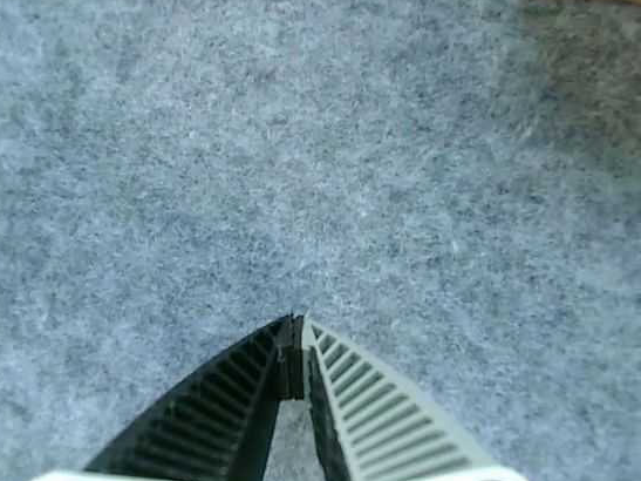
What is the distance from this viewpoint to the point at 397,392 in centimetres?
9.7

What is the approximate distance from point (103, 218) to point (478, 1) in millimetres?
106

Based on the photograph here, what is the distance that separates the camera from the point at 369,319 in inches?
5.06

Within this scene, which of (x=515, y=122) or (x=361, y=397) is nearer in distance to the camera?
(x=361, y=397)

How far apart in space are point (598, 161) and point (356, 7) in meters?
0.069

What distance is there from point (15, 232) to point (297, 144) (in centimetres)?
7.4

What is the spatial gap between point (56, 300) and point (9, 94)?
0.173ft

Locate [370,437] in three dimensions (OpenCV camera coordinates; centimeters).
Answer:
(0.8, 3.2, 8.7)

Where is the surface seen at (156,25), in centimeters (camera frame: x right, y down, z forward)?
(-4.1, -5.3, 13.2)

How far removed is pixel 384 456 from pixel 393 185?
2.62 inches

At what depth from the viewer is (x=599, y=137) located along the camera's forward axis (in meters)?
0.127

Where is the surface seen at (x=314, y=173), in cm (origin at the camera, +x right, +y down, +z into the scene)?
(-0.1, -1.7, 13.0)

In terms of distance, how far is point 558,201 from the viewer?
0.127m

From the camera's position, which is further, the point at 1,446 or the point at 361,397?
the point at 1,446

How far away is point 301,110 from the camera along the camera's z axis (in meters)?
0.130

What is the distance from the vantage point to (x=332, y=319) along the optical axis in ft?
0.423

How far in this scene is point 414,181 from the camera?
0.421 ft

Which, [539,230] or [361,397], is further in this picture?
[539,230]

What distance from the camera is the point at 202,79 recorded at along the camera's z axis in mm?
131

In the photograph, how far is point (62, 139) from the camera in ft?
0.436
